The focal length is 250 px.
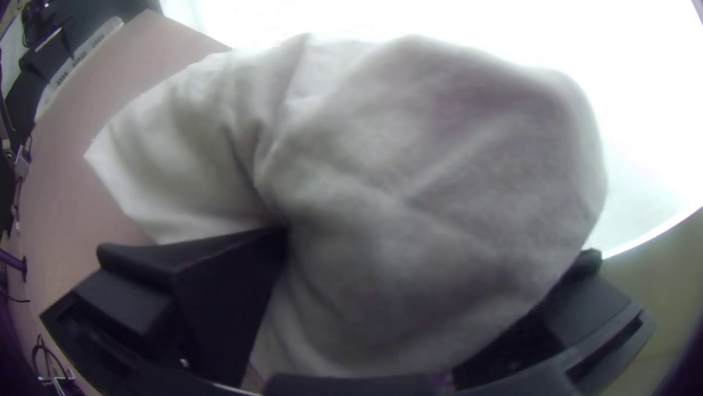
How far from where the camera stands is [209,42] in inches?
15.08

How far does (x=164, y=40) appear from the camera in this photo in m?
0.405

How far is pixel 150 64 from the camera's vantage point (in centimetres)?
36.2

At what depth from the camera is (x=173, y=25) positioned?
440 mm

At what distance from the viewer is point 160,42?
403 millimetres

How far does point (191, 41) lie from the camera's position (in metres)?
0.390
